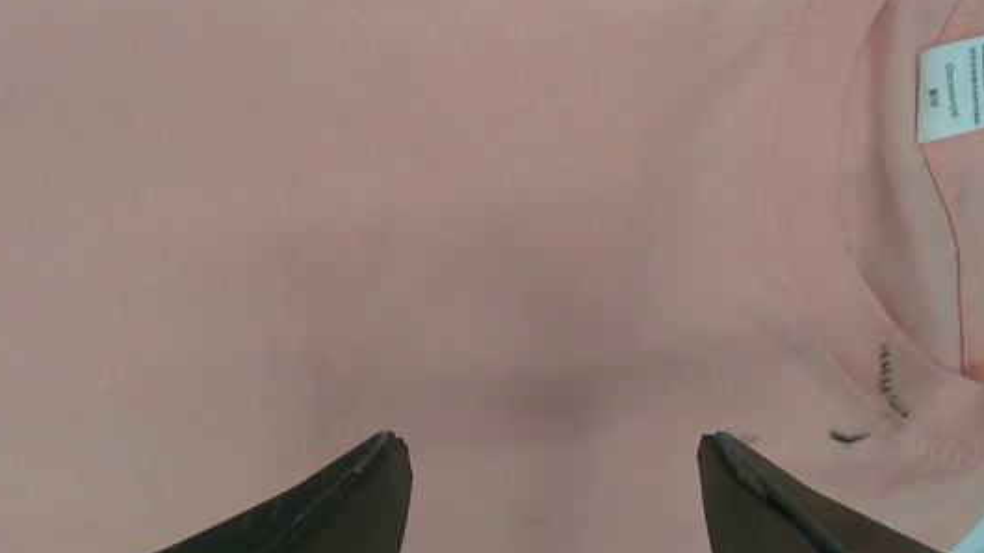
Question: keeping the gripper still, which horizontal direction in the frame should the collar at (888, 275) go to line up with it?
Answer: left

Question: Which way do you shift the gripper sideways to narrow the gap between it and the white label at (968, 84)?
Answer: right

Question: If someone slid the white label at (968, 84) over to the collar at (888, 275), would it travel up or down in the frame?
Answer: down

